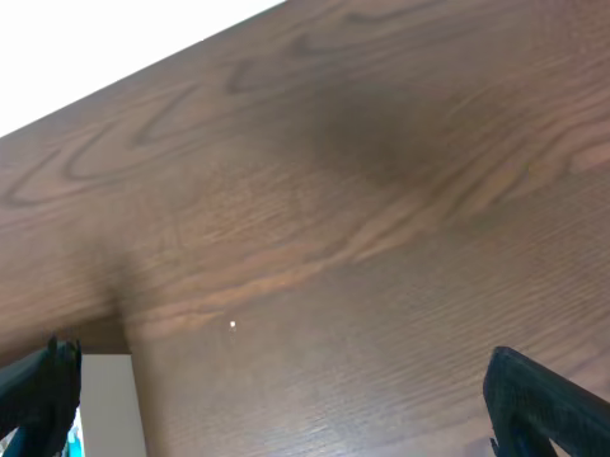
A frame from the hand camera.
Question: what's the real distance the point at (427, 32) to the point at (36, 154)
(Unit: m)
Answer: ~0.518 metres.

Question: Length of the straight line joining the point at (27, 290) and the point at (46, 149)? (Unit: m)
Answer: ~0.189 metres.

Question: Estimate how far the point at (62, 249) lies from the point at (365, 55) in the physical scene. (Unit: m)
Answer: ~0.427 metres.

